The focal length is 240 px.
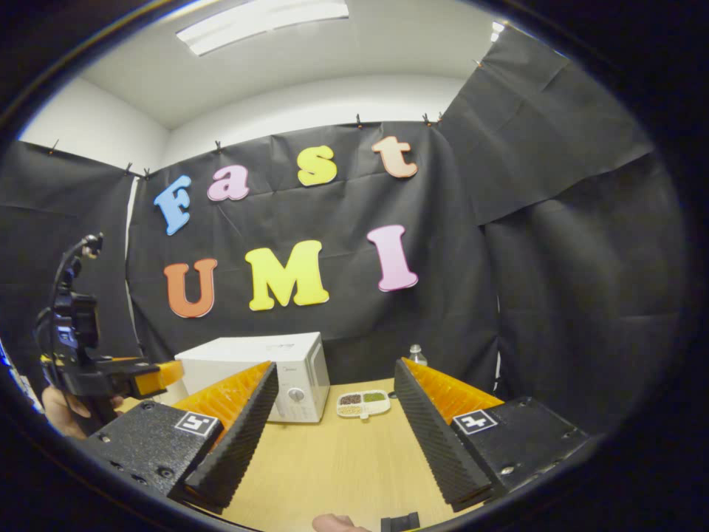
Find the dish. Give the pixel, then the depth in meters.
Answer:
(362, 403), 0.606 meters

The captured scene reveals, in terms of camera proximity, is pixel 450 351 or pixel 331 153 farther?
pixel 331 153

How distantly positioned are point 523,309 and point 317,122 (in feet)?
4.78

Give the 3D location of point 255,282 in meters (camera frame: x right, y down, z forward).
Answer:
(-0.420, 0.080, 0.947)

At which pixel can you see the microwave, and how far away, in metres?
(300, 380), 0.502 metres

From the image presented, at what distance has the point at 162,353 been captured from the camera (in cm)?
77.1

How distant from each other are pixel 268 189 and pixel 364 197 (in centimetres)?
44.4

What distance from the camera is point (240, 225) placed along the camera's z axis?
959mm

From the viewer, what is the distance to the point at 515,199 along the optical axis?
0.68 metres

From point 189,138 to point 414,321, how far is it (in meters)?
1.90

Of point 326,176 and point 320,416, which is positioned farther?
point 326,176

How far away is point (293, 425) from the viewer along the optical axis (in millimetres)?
494

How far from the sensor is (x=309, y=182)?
998mm

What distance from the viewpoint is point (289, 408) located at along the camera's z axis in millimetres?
494

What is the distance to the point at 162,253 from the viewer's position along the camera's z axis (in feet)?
2.78

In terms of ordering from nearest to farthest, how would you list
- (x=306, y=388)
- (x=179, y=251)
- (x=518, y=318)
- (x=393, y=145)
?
(x=306, y=388) < (x=518, y=318) < (x=179, y=251) < (x=393, y=145)

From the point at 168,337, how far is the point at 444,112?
6.137 feet

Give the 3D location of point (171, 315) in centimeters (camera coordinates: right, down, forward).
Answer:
(-83.2, 26.0, 82.4)

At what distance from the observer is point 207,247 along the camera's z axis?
92.3 centimetres
